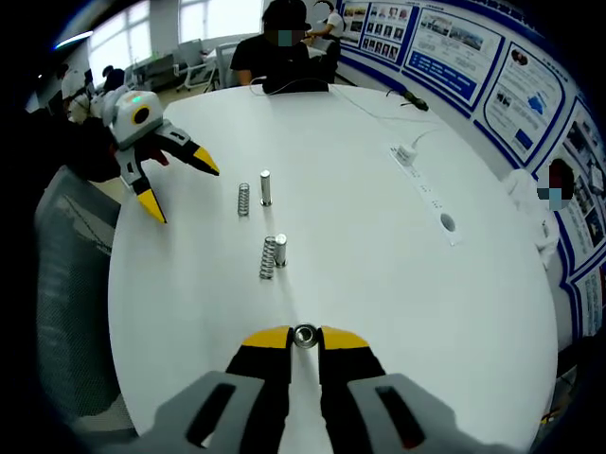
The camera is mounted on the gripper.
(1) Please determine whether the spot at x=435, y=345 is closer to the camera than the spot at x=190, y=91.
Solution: yes
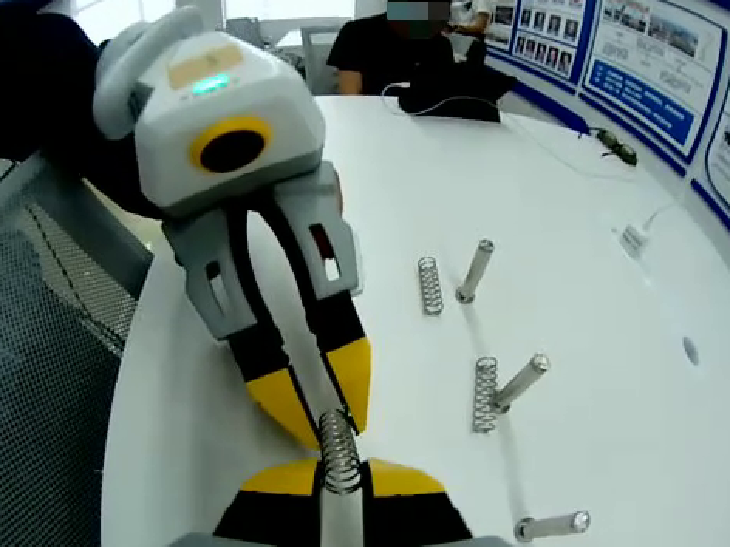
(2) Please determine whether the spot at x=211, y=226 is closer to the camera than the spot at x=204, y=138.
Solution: no
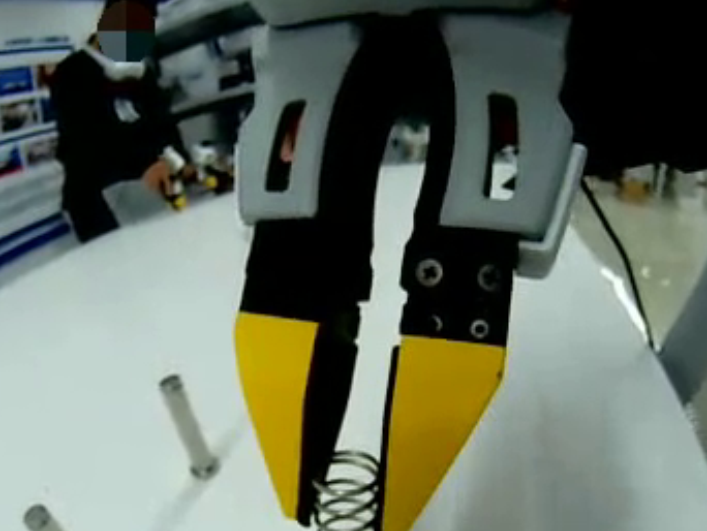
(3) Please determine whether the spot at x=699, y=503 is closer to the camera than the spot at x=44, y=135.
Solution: yes
